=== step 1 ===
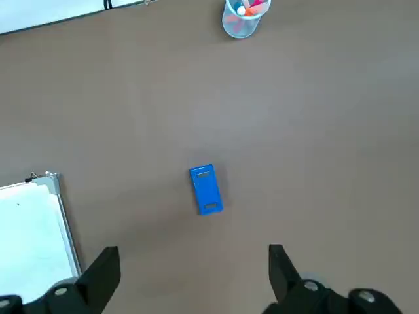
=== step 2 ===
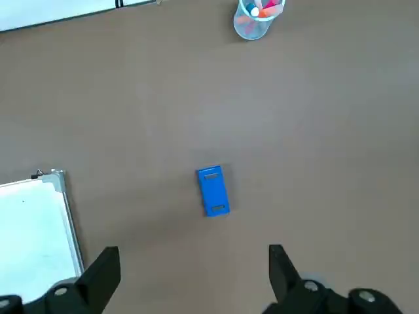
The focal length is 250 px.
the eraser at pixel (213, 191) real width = 0.058 m
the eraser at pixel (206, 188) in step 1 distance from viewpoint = 0.564 m
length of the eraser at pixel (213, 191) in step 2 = 0.111 m
